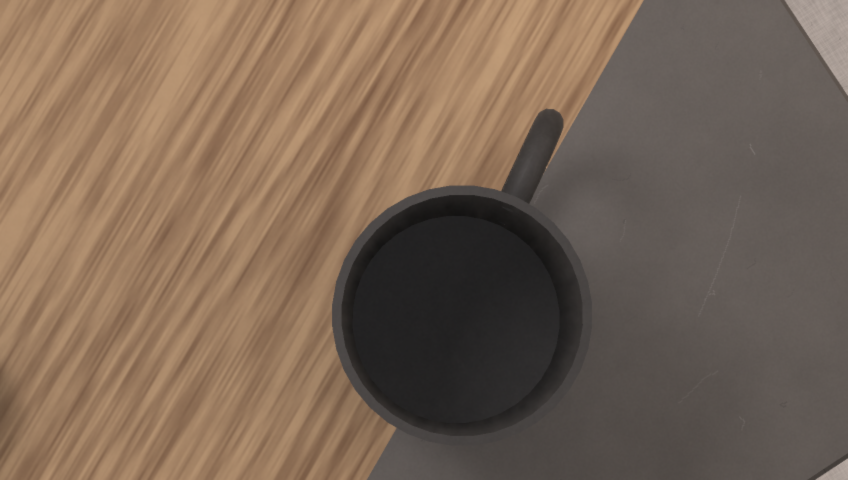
the mug @ x=465, y=307 distance from lens (centimeters) = 72.1
estimated depth of the spot at x=527, y=145 (centimeters) = 63.7
direct distance the mug @ x=465, y=307–the spot at x=770, y=25 (centimeters) = 15.6
depth to the spot at x=61, y=57 (centimeters) = 72.9
farther target (the spot at x=518, y=172, the spot at x=770, y=25) = spot at x=770, y=25
